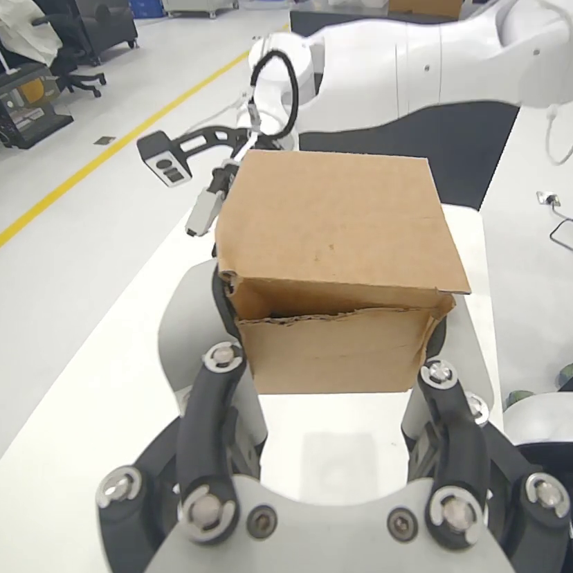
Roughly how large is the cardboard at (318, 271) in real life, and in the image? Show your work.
Real size: about 7.3 cm
Edge pixels: (220, 273), (463, 269)
Size in pixels = sqrt((463 - 220)^2 + (273 - 269)^2) = 243 px
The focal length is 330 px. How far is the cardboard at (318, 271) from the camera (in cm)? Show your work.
Depth = focal length * real size / size in pixels = 330 * 7.3 / 243 = 9.9 cm
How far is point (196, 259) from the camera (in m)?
0.59
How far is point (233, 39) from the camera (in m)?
4.05
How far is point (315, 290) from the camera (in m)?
0.10
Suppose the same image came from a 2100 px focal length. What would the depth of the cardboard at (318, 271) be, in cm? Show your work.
Depth = focal length * real size / size in pixels = 2100 * 7.3 / 243 = 63.1 cm
